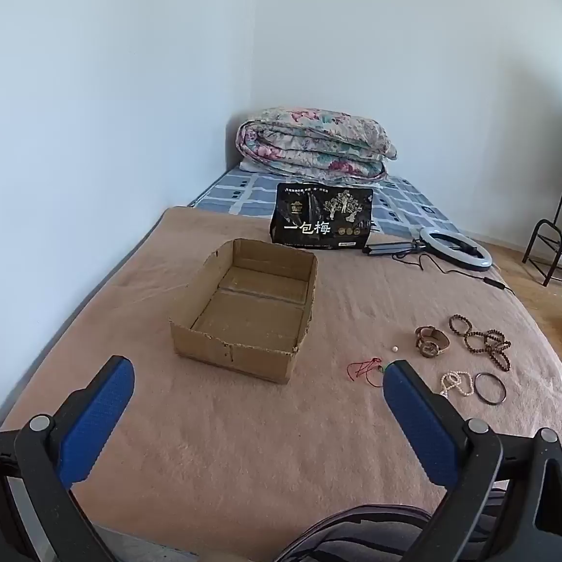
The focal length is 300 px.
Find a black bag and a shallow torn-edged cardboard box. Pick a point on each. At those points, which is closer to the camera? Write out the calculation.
Black bag: pixel (313, 214), depth ≈ 66.6 cm
Shallow torn-edged cardboard box: pixel (243, 316), depth ≈ 47.4 cm
Compare the depths: 47.4 < 66.6
Closer: shallow torn-edged cardboard box
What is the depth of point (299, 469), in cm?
27.0
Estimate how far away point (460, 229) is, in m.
1.796
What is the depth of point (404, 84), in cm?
138.6
